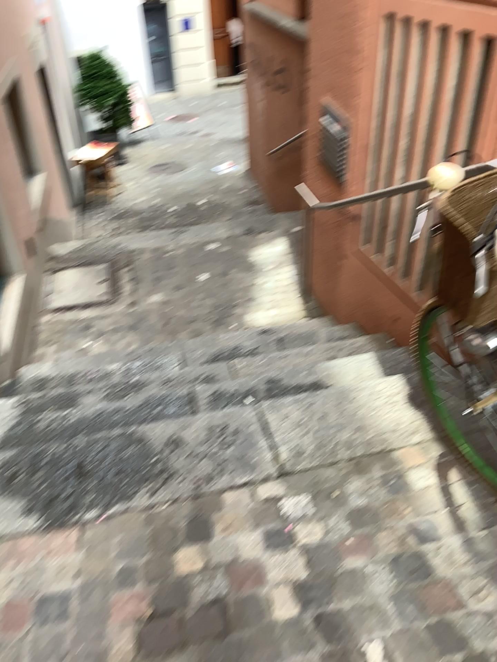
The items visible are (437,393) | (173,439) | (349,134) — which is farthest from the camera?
(349,134)

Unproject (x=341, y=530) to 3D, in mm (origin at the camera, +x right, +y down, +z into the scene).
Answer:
(290, 635, 1694)

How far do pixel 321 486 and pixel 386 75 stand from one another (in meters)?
1.90

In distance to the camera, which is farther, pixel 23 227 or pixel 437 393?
pixel 23 227

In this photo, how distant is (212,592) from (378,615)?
45cm

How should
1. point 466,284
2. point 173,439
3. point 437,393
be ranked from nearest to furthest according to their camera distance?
point 466,284
point 173,439
point 437,393

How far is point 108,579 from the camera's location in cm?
160

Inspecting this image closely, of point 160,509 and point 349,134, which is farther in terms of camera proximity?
point 349,134

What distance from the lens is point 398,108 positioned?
8.28 feet

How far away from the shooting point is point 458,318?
134cm

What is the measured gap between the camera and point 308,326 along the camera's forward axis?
370 cm

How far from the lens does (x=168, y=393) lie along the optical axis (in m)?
2.59

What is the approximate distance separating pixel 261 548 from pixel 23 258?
10.1 feet

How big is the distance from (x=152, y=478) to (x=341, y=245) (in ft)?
6.83

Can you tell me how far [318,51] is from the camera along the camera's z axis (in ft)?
11.6

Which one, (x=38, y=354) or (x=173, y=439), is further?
(x=38, y=354)

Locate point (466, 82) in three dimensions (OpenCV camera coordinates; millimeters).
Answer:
(821, -906, 2068)

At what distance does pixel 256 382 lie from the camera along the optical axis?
259 centimetres

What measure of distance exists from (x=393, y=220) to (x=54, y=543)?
211 cm

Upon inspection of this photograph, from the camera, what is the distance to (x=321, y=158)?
10.9 ft

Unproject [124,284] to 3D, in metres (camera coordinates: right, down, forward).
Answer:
(-1.04, -0.33, 4.66)

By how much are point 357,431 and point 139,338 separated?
2.19 meters

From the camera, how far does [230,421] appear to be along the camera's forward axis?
215 cm
